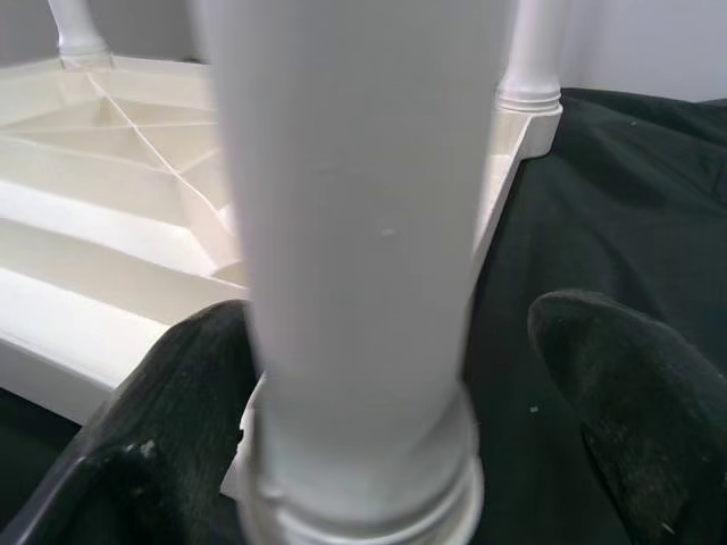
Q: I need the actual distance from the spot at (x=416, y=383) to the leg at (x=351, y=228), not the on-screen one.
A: 2.6 cm
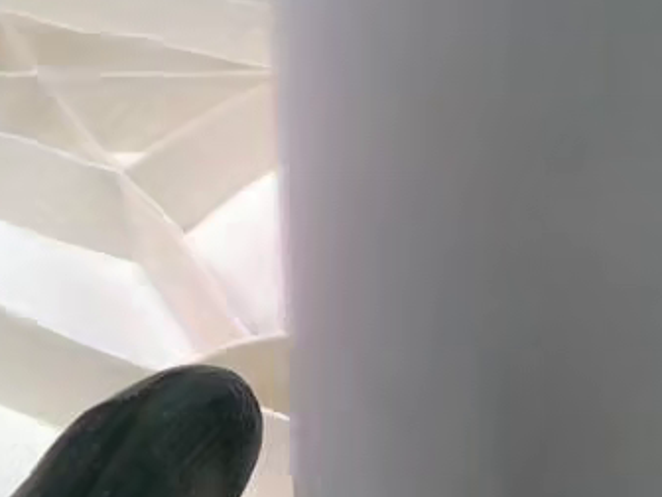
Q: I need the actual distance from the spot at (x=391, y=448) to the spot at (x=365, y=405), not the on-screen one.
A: 0.4 cm
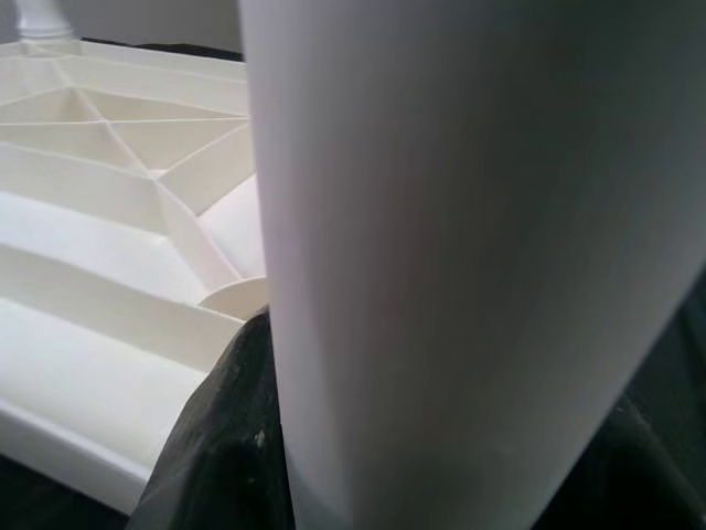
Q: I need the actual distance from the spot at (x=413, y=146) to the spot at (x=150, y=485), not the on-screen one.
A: 5.4 cm
